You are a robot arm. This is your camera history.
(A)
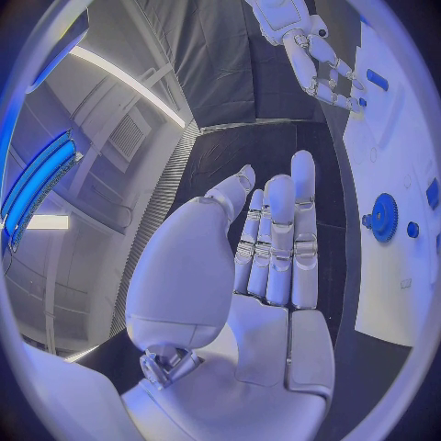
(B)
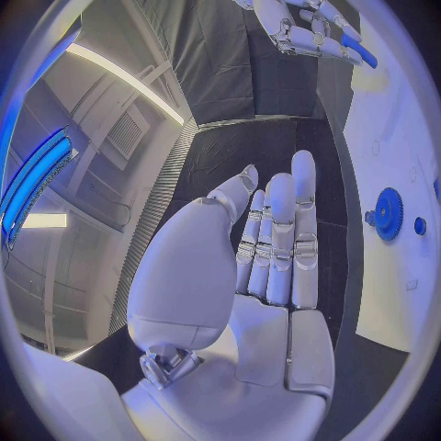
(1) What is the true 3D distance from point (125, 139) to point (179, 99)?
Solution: 102.7cm
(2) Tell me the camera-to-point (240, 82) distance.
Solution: 75.3cm
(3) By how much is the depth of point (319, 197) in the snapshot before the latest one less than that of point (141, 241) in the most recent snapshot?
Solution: 36.1cm
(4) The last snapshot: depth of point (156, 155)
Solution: 136.5cm
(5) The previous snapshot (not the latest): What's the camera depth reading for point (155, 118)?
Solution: 145.3cm
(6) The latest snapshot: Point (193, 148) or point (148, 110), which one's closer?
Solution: point (193, 148)
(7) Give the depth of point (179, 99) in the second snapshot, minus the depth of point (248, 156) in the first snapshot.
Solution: 69.1cm
